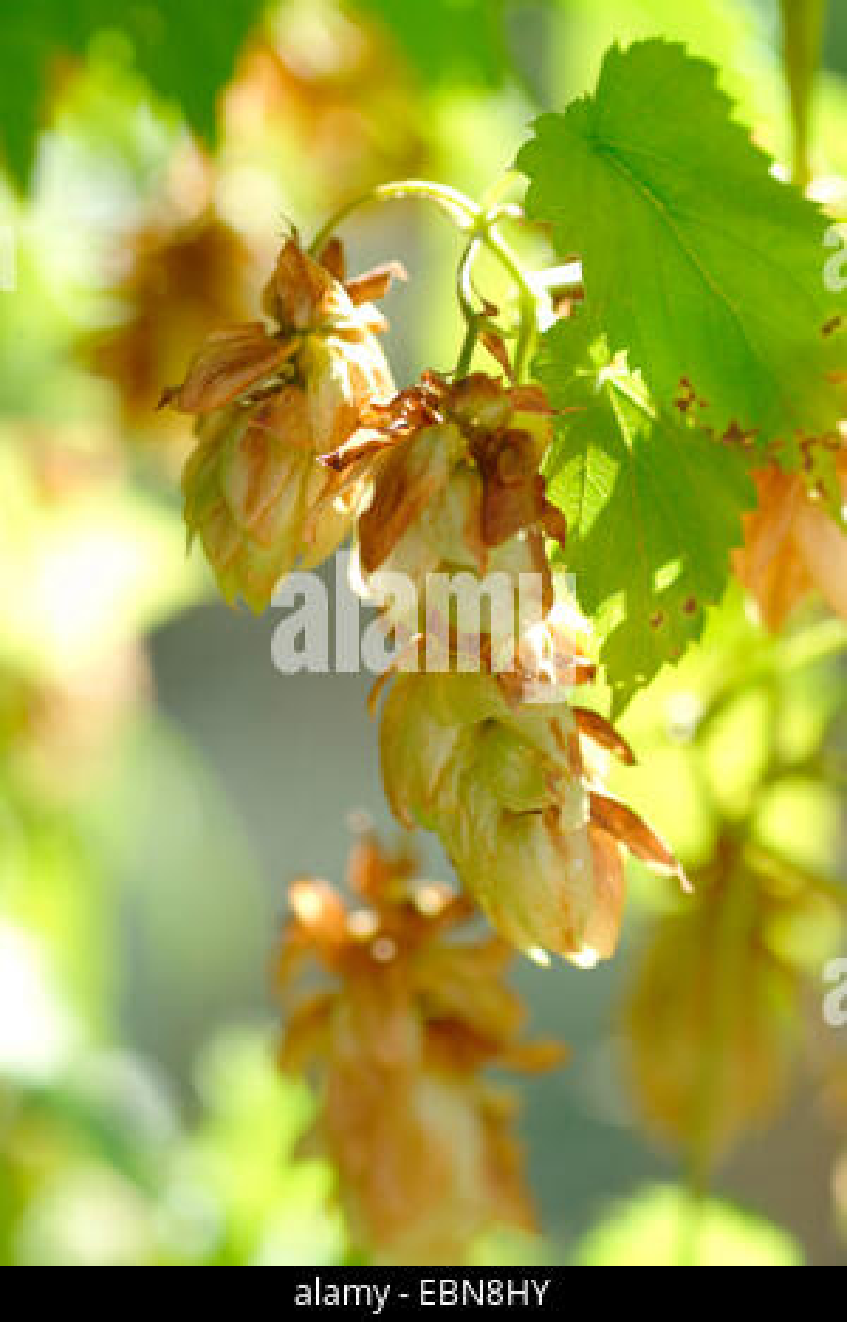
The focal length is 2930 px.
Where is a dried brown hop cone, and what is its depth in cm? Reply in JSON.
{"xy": [405, 1060], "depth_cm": 31.4}
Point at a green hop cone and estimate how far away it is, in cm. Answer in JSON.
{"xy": [518, 809], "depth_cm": 24.4}
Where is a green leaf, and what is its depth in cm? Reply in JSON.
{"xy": [639, 507], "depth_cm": 24.4}
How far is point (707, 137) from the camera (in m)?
0.247
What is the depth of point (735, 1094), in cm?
36.3
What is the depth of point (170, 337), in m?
0.417
